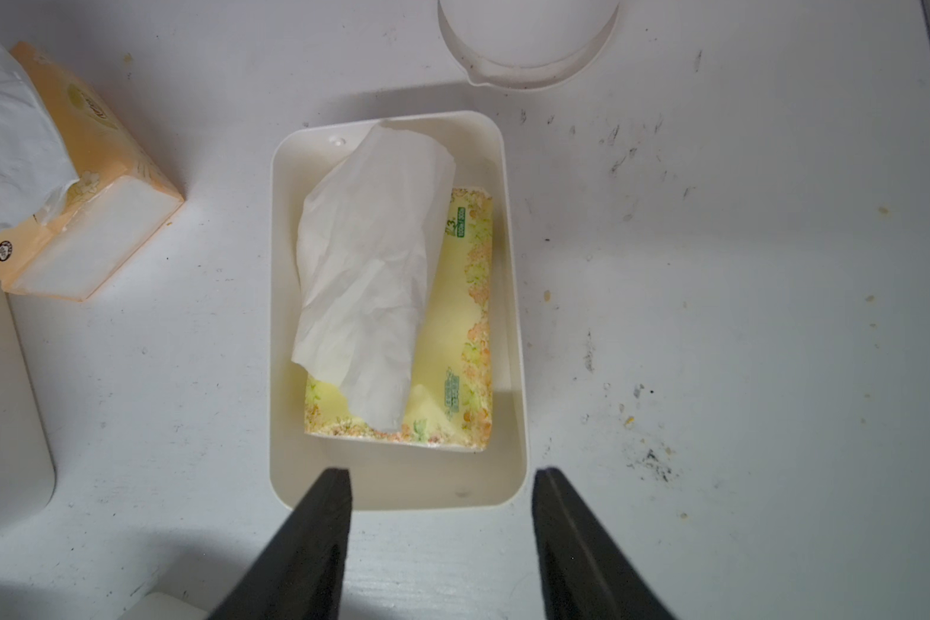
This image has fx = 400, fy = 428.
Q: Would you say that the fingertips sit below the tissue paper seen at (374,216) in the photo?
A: Yes
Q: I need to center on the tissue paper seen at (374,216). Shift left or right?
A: left
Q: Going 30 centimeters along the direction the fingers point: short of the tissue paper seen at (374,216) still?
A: No
